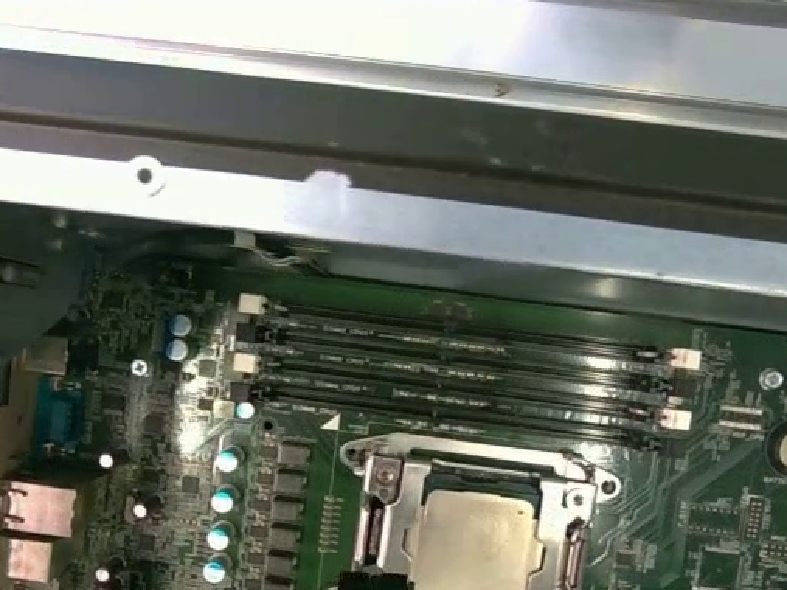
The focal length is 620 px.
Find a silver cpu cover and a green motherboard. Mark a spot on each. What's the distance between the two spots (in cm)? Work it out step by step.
Silver cpu cover: at (483, 524), depth ≈ 21.8 cm
Green motherboard: at (225, 388), depth ≈ 22.7 cm
Difference in the image plane ≈ 10.4 cm
Depth difference = 22.7 − 21.8 = 0.9 cm
Distance = √(difference in the image plane² + depth difference²) = √(10.4² + 0.9²) = 10.4 cm
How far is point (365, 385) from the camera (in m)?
0.23
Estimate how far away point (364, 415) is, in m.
0.23
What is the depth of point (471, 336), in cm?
22.2
